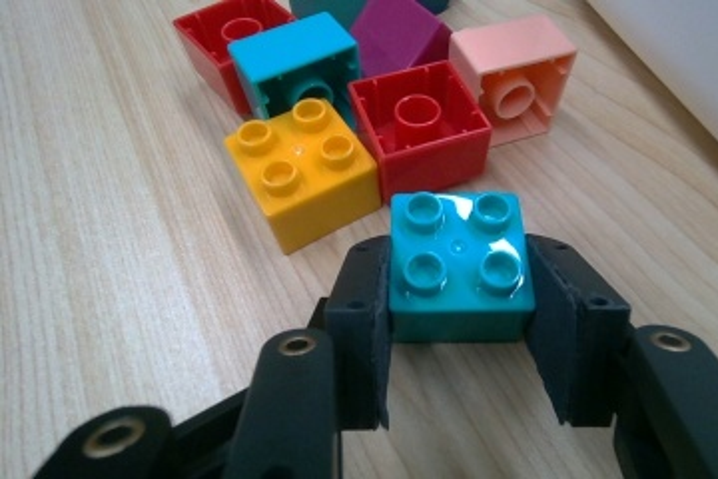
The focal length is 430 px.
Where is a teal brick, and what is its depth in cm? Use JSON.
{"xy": [461, 292], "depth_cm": 8.4}
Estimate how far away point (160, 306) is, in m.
0.11
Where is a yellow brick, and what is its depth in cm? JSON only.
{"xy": [306, 164], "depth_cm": 11.3}
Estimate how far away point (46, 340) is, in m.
0.11
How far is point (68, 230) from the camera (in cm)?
12.2
